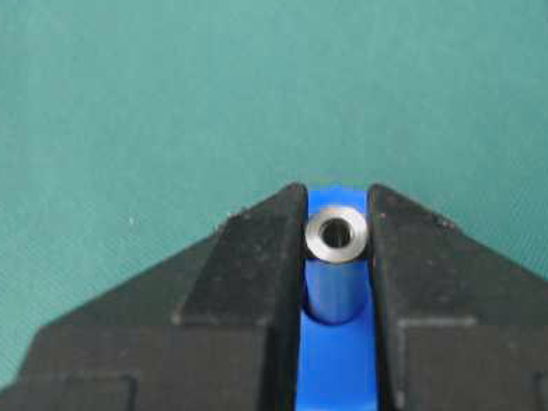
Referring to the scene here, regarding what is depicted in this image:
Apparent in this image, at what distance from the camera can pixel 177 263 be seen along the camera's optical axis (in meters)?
0.114

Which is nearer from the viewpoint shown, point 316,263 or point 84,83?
point 316,263

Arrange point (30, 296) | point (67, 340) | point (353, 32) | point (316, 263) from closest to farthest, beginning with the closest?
point (67, 340) → point (316, 263) → point (30, 296) → point (353, 32)

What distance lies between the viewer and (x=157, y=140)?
0.842 ft

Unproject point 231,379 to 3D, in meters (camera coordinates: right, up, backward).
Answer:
(-0.004, -0.016, -0.087)

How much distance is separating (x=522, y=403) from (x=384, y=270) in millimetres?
41

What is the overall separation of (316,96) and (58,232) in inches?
3.13

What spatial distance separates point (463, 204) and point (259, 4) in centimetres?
8.9

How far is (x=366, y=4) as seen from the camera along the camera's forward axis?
0.885 feet

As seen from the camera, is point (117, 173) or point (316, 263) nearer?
point (316, 263)

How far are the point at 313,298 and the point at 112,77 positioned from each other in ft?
0.417

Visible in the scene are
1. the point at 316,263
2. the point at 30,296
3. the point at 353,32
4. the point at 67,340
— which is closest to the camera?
the point at 67,340

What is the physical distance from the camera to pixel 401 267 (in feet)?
0.373

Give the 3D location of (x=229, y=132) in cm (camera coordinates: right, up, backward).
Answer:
(-1.2, 2.0, -25.5)

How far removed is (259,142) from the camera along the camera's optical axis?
253mm

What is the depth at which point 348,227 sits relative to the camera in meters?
0.145

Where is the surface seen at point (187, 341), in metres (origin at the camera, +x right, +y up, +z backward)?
(-0.009, -0.014, -0.093)

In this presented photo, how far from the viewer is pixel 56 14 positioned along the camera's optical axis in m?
0.280

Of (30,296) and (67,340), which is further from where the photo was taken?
(30,296)

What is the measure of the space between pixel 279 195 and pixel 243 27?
0.452 ft

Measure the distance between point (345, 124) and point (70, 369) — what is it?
17.4 centimetres

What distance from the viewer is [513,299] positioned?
102 mm

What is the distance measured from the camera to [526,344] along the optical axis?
91 millimetres
